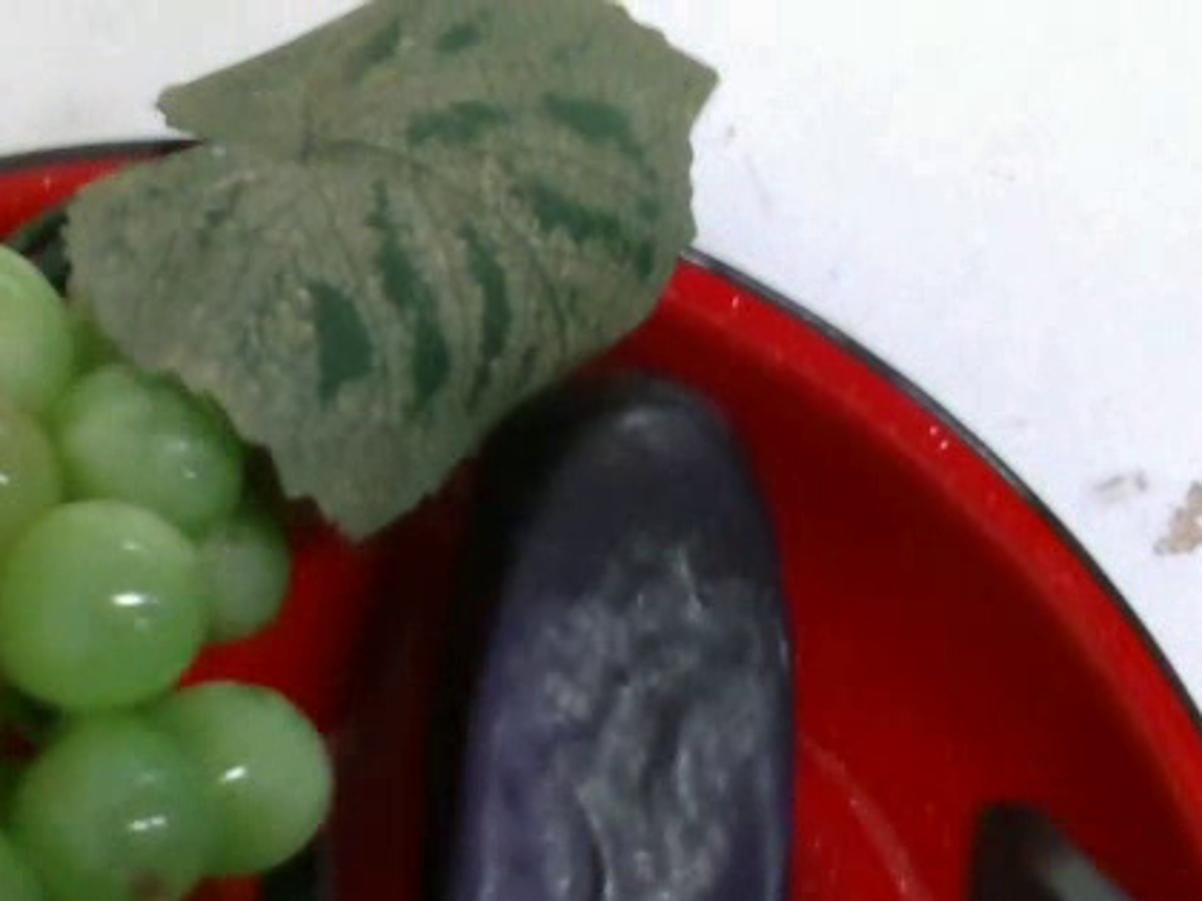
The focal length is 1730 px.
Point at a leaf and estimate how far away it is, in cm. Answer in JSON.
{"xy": [430, 207], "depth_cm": 18.6}
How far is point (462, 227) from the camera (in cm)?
18.6
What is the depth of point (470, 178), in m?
0.188
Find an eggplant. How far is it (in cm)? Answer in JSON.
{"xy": [613, 870], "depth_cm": 18.6}
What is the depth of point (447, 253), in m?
0.185
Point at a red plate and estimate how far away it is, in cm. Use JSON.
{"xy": [977, 670], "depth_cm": 22.7}
